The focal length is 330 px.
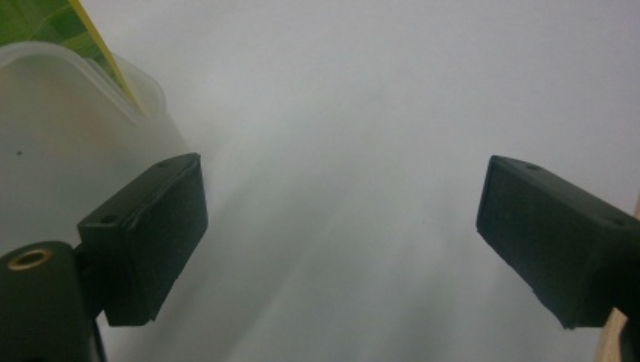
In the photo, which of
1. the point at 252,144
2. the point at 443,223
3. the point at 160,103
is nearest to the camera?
the point at 443,223

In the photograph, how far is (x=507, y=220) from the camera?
85 millimetres

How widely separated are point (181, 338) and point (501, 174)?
0.396 feet

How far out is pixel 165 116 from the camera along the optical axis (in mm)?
185

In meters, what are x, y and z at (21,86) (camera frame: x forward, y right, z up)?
(0.102, -0.094, 0.030)

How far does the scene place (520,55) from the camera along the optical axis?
0.584 feet

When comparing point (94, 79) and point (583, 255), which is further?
point (94, 79)

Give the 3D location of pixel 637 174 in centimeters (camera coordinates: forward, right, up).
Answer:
(13.3, 13.0, 0.3)

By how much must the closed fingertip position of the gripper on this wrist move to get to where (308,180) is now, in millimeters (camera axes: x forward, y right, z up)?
(43, -10, -4)

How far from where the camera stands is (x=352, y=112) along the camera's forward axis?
170 millimetres

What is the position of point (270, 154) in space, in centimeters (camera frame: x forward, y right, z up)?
(16.1, -2.4, 1.3)

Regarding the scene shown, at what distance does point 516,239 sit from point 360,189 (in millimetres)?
71

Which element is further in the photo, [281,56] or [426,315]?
[281,56]

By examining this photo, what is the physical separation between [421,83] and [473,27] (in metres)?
0.058

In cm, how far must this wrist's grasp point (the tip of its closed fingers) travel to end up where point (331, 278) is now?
4.5

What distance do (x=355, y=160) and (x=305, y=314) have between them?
71mm

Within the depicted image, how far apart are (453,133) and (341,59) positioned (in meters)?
0.080

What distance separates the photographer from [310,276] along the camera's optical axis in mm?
127

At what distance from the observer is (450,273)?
0.121 metres

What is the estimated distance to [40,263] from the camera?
6.2 centimetres

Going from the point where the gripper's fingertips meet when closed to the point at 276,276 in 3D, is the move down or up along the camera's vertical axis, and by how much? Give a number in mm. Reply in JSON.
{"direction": "down", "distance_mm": 42}

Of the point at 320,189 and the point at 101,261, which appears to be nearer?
the point at 101,261

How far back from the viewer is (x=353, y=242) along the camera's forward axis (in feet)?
0.434

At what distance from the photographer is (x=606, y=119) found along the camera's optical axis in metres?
0.149

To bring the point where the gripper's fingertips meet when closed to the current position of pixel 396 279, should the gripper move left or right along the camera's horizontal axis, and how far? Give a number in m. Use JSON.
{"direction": "right", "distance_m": 0.024}

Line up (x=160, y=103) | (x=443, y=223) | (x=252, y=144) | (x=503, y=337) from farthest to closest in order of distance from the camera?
(x=160, y=103), (x=252, y=144), (x=443, y=223), (x=503, y=337)

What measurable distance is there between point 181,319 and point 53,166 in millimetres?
74
